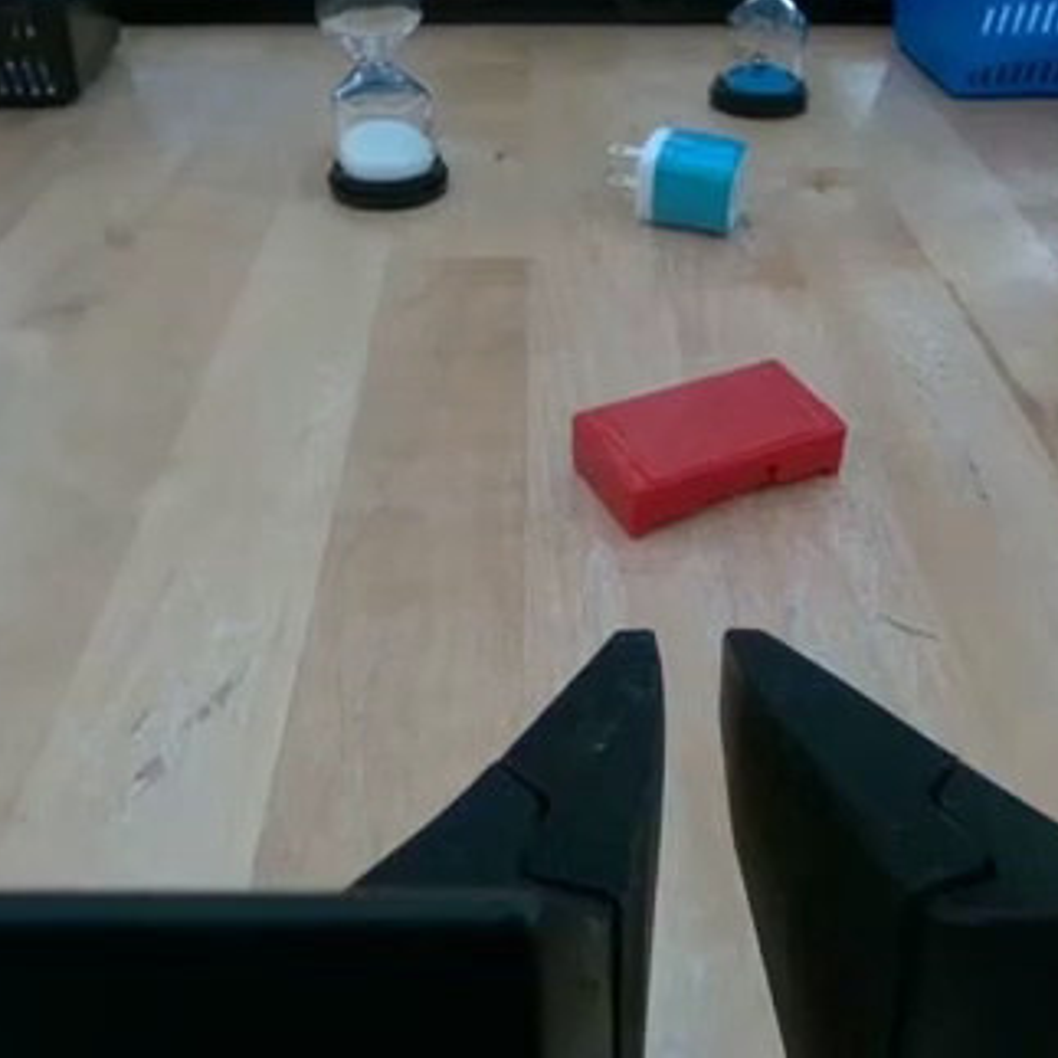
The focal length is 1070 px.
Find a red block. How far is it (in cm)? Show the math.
Location: (709, 447)
Edges: (588, 481), (825, 403)
Span in pixels = √((825 - 588)² + (481 - 403)²) = 250 px
True span ≈ 6.4 cm
Depth = focal length · true span / span in pixels = 1070 · 6.4 / 250 = 27.4 cm
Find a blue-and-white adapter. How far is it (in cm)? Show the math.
Location: (682, 181)
Edges: (668, 223), (686, 129)
Span in pixels = √((686 - 668)² + (223 - 129)²) = 96 px
True span ≈ 3.3 cm
Depth = focal length · true span / span in pixels = 1070 · 3.3 / 96 = 36.8 cm
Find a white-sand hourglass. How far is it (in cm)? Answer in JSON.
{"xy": [384, 57], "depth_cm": 38.4}
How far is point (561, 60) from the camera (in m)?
0.535
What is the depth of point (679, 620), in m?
0.233
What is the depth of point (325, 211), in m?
0.396
